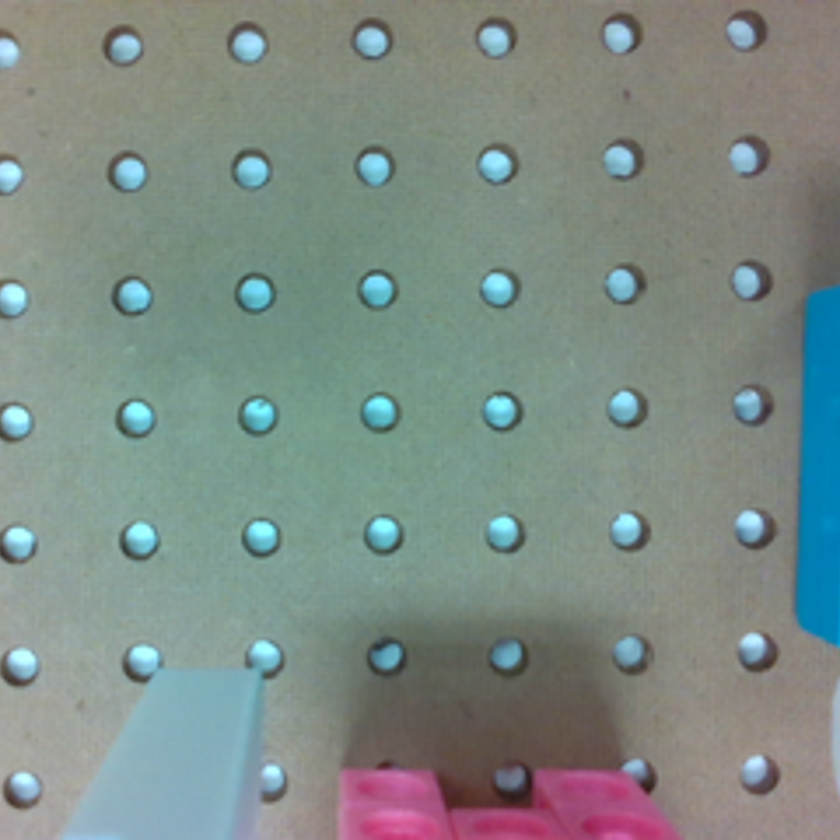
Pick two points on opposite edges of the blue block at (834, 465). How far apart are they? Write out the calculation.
Physical size ≈ 6.7 cm
Opposite edges: (834, 288), (834, 642)
Size in the image = 642 - 288 = 354 px
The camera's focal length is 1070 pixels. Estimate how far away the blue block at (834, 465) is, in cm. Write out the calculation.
Distance = focal length · physical size / size in the image = 1070 · 6.7 / 354 = 20.3 cm
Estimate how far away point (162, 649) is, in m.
0.222
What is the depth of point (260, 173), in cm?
22.1
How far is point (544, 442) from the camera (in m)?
0.221
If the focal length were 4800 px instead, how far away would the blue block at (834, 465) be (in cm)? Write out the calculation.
Distance = focal length · physical size / size in the image = 4800 · 6.7 / 354 = 90.8 cm
